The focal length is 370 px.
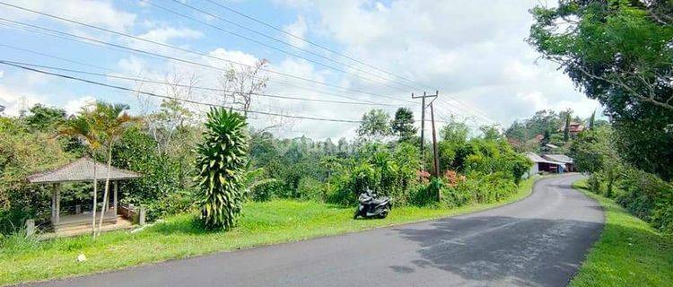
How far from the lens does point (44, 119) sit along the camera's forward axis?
74.2ft

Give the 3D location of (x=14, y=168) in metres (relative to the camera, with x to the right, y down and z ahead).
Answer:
(-12.20, 0.94, 14.12)

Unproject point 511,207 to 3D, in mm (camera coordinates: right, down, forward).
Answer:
(9760, 3588, 20812)

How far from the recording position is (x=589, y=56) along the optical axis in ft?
28.4

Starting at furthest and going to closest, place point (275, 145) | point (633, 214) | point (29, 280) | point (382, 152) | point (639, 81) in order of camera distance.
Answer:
point (275, 145) > point (633, 214) > point (382, 152) > point (639, 81) > point (29, 280)

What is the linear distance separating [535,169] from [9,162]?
65.3 meters

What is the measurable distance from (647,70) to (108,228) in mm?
19112

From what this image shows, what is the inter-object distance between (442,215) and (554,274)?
8721 millimetres

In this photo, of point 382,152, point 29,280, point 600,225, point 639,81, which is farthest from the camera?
point 382,152

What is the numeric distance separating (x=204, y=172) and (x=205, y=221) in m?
1.37

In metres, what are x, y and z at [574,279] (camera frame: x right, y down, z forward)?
(4.19, 2.39, 6.55)

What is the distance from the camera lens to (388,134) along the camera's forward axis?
39.9m

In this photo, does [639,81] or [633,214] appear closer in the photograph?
[639,81]

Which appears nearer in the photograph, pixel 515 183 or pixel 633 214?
pixel 633 214

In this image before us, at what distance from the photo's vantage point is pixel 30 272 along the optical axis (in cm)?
594

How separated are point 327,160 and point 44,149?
13.5m

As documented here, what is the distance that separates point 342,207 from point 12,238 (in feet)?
37.3

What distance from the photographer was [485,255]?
8.34 meters

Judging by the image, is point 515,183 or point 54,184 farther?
point 515,183

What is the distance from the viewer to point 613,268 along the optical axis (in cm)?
733

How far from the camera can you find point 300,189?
2348 centimetres

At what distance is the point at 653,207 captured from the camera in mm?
20125

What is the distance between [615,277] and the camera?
6699 millimetres
